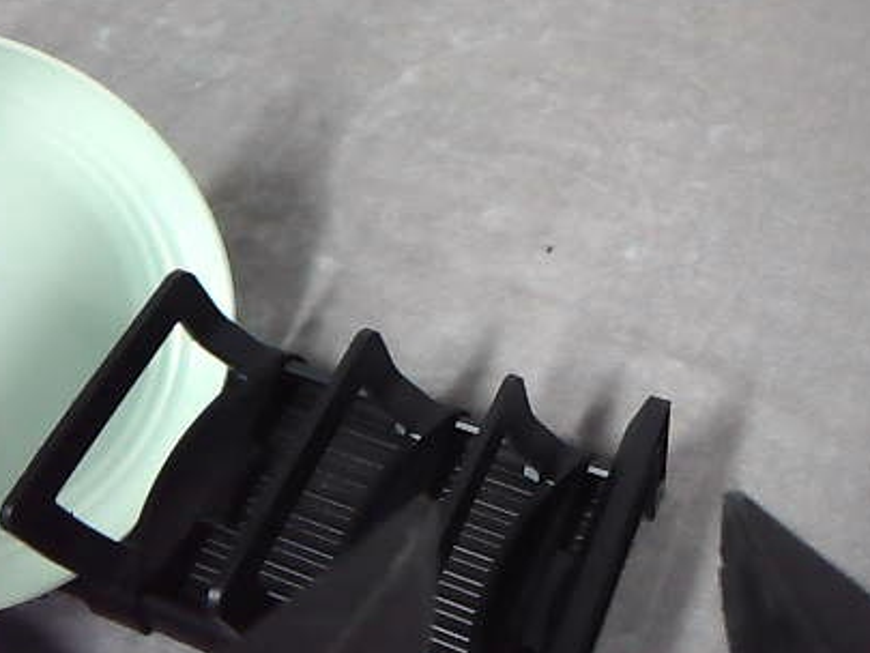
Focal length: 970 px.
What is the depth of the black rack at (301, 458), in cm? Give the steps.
True size ≈ 18.9 cm
Edges: (68, 410), (608, 601)
Size in pixels = √((608 − 68)² + (601 − 410)²) = 573 px
Distance from the camera = focal length × true size ÷ size in pixels = 970 × 18.9 ÷ 573 = 32.0 cm
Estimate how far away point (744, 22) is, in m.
0.524
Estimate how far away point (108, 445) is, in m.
0.385
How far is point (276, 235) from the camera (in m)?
0.457
